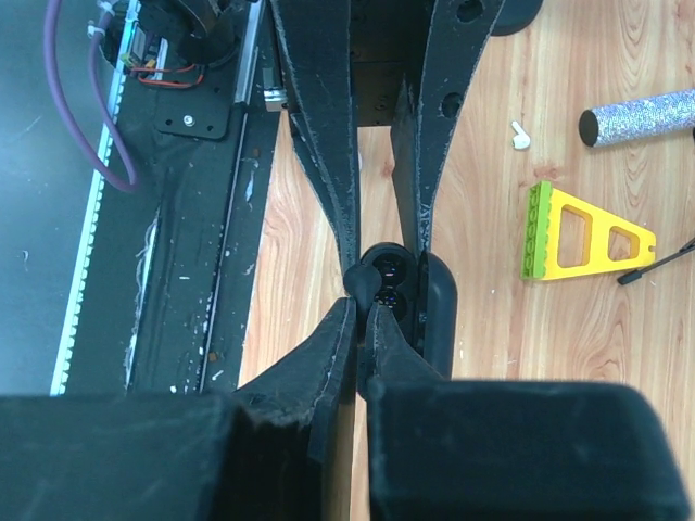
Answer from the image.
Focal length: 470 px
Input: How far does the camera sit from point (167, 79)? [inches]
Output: The depth is 19 inches.
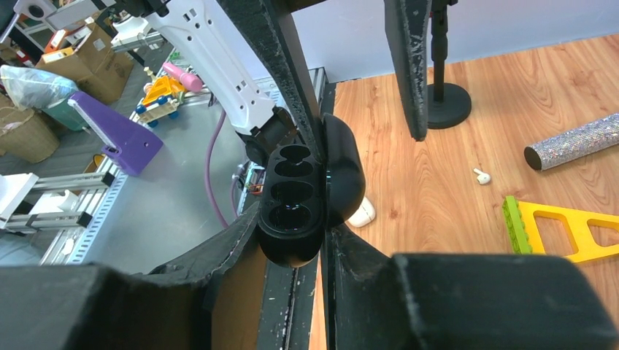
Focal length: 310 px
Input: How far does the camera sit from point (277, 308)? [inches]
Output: The depth is 18 inches.
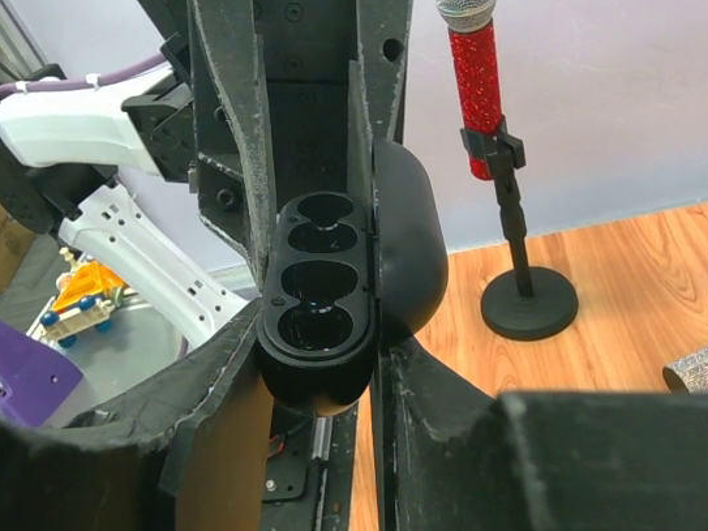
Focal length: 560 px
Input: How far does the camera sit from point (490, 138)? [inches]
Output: The depth is 21 inches.
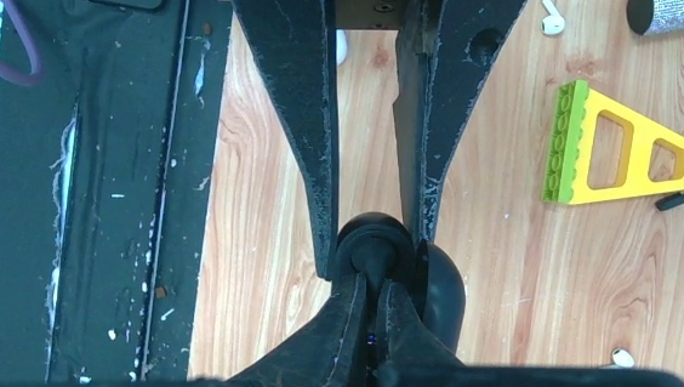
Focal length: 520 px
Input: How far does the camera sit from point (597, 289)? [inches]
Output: The depth is 17 inches.
